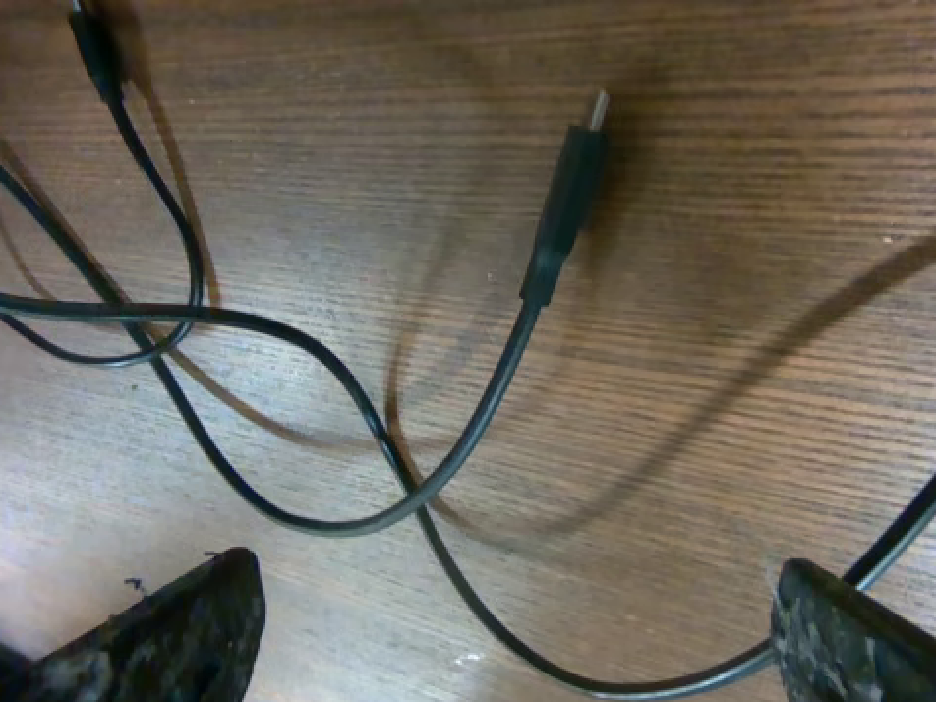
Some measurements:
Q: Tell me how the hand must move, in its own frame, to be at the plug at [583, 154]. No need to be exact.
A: 1 cm to the right, 6 cm up, 5 cm forward
